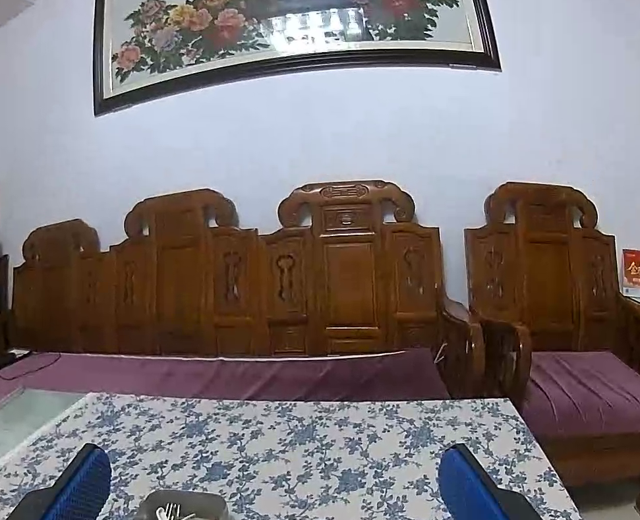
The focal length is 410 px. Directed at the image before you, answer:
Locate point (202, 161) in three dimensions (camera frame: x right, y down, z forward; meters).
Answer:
(-0.485, -0.435, 1.654)

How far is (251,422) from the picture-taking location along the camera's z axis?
31.15 inches

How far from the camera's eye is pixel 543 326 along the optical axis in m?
1.425

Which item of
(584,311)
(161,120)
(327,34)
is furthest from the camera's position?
(161,120)

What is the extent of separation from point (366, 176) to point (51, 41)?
6.175 ft

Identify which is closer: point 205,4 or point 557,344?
point 557,344

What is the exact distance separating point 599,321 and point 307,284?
1.220 meters

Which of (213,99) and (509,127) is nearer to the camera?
(509,127)

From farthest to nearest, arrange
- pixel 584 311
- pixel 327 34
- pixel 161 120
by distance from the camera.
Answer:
pixel 161 120, pixel 327 34, pixel 584 311

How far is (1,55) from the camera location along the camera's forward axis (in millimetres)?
1714

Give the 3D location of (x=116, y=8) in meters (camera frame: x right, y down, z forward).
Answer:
(-0.959, -1.351, 1.600)

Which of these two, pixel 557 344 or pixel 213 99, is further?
pixel 213 99

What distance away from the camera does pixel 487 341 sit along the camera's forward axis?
108.4 cm

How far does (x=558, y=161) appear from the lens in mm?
1465

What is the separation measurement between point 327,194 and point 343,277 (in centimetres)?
32.9

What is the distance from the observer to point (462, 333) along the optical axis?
3.312ft

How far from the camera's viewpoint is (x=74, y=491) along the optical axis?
0.248ft

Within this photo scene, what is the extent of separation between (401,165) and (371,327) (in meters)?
0.647

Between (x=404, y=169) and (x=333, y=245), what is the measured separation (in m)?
0.417

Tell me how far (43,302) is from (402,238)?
1742 mm

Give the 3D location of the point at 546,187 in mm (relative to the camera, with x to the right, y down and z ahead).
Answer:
(919, -331, 1461)

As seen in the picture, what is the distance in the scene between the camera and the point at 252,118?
1.613 m

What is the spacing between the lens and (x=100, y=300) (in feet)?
5.490
